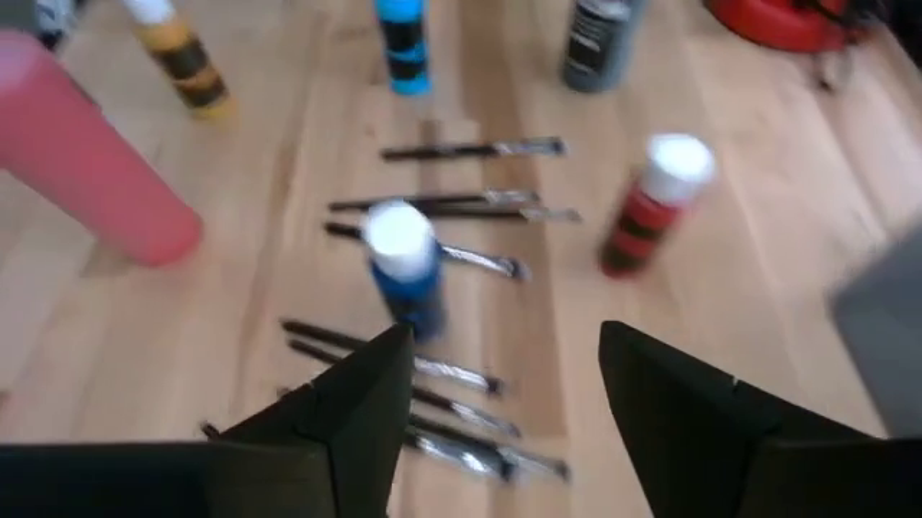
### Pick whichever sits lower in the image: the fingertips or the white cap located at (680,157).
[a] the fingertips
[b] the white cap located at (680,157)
a

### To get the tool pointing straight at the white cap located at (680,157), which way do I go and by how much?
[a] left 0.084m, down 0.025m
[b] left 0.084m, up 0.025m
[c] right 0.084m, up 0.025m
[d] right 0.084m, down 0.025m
c

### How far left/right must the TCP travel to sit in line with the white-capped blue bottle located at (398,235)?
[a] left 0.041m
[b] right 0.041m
a

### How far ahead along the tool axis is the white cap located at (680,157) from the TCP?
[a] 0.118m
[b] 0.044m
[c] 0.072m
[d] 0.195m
a

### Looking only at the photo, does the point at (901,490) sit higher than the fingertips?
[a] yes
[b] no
b

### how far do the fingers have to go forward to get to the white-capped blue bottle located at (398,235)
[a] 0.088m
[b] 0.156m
a

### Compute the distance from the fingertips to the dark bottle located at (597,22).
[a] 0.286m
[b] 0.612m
a

